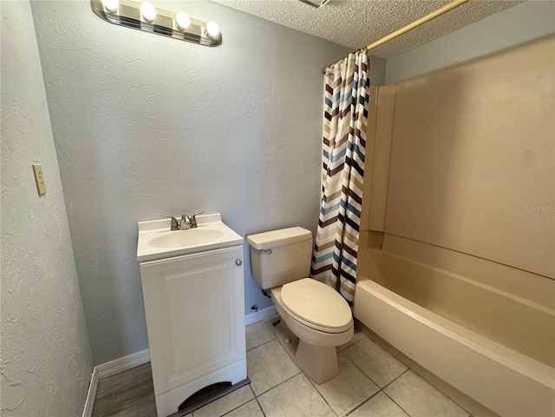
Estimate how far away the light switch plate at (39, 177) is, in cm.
84.9
